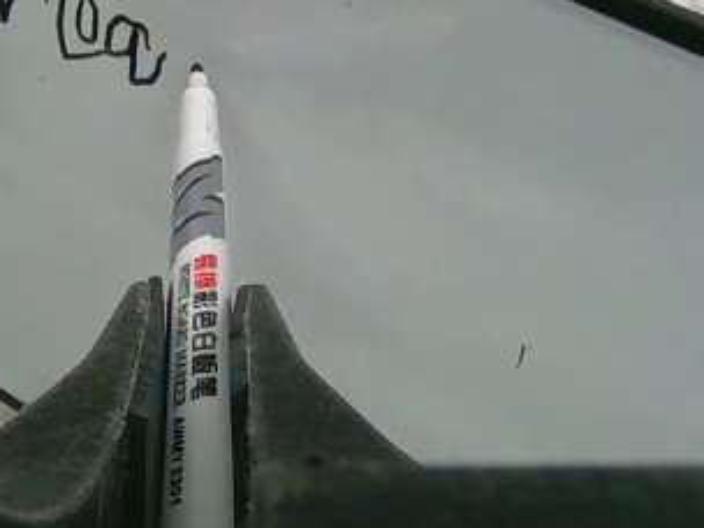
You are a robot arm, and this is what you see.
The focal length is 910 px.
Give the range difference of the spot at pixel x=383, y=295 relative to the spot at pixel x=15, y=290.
-1.9 inches

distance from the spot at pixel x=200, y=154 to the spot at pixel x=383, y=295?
2.8 inches

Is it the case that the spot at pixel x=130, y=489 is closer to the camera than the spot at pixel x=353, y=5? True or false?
true

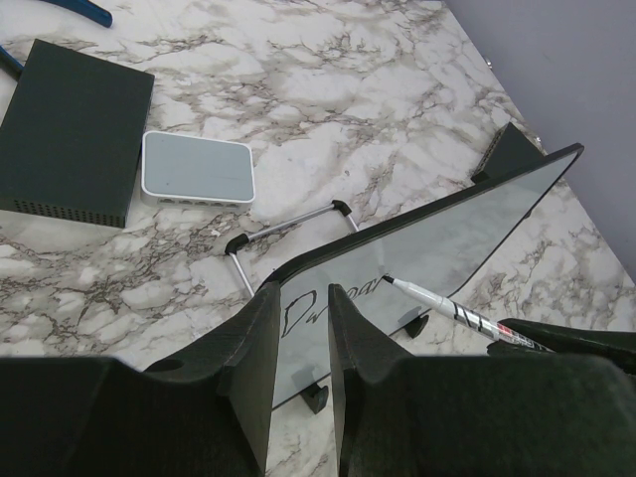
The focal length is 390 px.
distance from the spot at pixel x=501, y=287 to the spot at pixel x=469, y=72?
16.4 inches

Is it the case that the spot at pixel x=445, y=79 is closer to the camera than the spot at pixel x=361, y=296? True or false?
false

